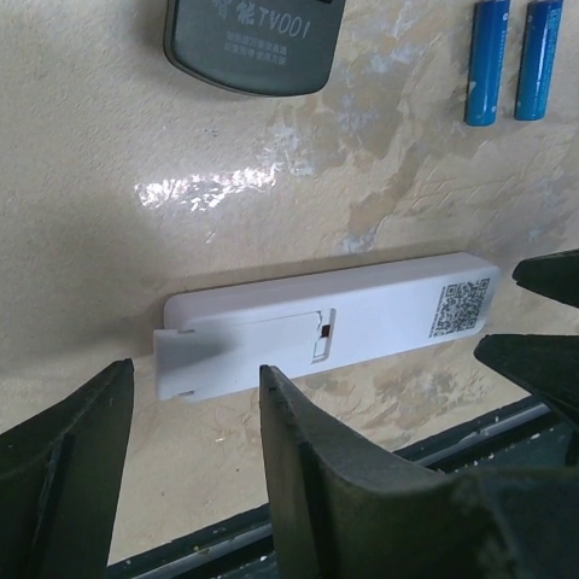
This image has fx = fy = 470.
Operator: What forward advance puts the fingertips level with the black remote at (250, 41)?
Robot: 4.5 cm.
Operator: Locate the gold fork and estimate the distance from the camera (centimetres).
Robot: This photo doesn't show any gold fork.
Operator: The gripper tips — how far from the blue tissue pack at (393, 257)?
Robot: No blue tissue pack in view, so I can't say.
